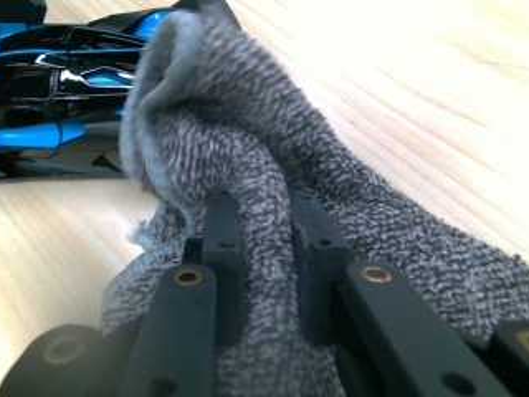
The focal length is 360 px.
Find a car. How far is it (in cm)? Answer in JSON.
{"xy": [47, 71], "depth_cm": 12.0}
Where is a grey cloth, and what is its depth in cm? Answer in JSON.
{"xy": [227, 133], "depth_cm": 8.6}
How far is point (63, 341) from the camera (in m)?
0.06
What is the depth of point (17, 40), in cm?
12.7
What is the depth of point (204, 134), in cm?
8.6
